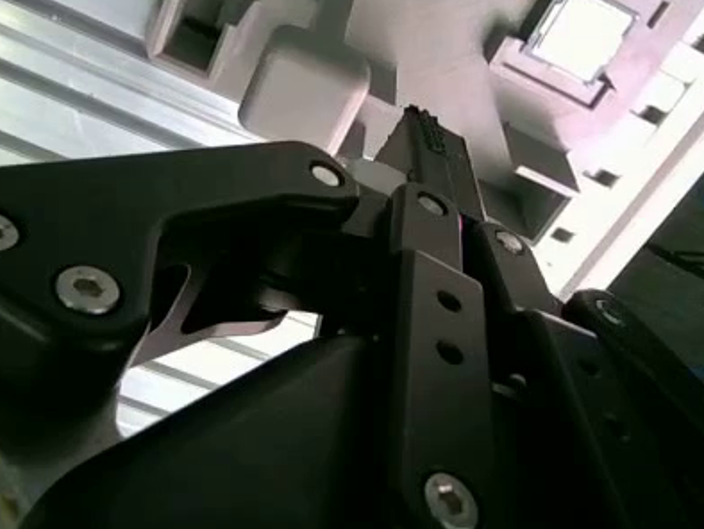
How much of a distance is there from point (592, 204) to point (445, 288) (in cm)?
29.4

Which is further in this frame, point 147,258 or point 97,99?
point 97,99

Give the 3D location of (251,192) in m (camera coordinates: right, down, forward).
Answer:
(-0.015, -0.011, 0.104)

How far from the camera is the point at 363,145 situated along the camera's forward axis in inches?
13.59

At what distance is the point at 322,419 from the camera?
0.258 feet

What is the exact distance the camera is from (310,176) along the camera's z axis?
11.5 cm

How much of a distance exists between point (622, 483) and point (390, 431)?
0.027 m

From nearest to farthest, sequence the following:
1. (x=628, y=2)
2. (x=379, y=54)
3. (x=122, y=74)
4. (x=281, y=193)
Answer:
1. (x=281, y=193)
2. (x=628, y=2)
3. (x=379, y=54)
4. (x=122, y=74)

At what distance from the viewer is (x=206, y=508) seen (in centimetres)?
6.4

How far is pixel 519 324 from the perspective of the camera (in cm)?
10.7

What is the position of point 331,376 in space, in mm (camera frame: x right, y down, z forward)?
(-2, 13, 85)

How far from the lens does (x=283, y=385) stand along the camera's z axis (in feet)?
0.265

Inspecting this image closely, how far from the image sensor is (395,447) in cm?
7.2

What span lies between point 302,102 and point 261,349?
28.1 centimetres

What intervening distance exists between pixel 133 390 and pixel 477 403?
42.4cm

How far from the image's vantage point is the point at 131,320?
2.98 inches

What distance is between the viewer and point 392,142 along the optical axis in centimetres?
16.8

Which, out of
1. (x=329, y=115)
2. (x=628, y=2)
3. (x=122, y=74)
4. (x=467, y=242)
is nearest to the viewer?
(x=467, y=242)

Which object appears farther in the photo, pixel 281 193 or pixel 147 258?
pixel 281 193

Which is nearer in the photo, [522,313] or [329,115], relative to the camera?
[522,313]

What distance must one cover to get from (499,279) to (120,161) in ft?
0.205

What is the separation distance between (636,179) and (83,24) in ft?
0.933

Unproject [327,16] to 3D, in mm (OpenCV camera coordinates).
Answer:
(-7, -74, 206)
